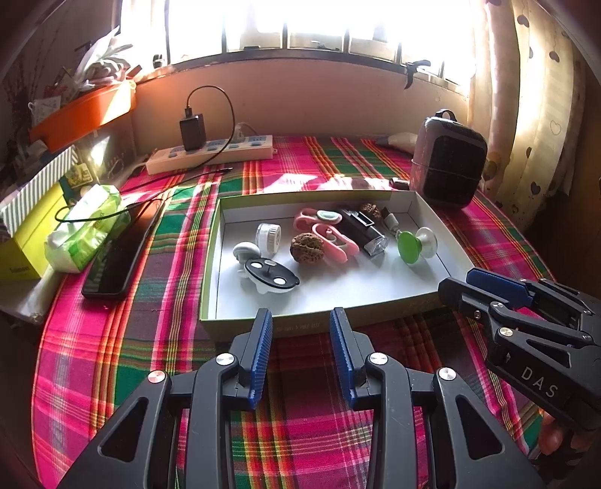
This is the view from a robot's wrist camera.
- Which one's nearer, the spot at pixel (414,246) or the spot at pixel (220,113)? Answer in a sentence.
- Comparing the spot at pixel (414,246) and the spot at pixel (220,113), the smaller distance from the camera belongs to the spot at pixel (414,246).
- Which of the spot at pixel (296,266) and the spot at pixel (281,82) is at the greater distance from the camera? Answer in a sentence.
- When the spot at pixel (296,266) and the spot at pixel (281,82) are compared by camera distance, the farther is the spot at pixel (281,82).
- quick q: the spot at pixel (268,405) farther from cam than the spot at pixel (326,97)? True or false?
- false
